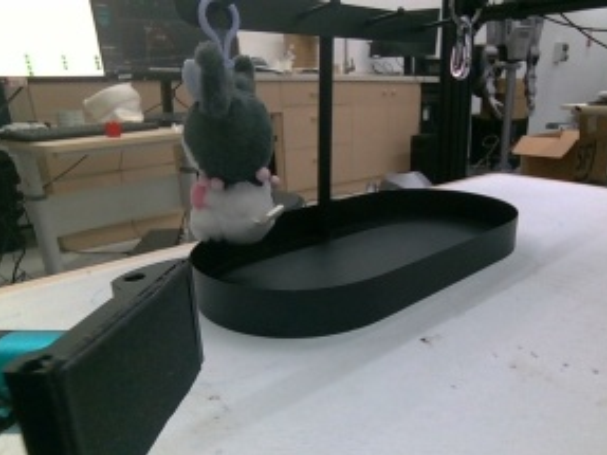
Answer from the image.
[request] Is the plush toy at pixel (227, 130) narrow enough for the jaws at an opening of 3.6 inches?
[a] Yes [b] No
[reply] a
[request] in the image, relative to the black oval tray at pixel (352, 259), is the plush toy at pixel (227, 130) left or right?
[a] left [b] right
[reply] a
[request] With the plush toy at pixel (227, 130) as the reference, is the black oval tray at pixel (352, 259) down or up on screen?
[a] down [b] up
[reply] a
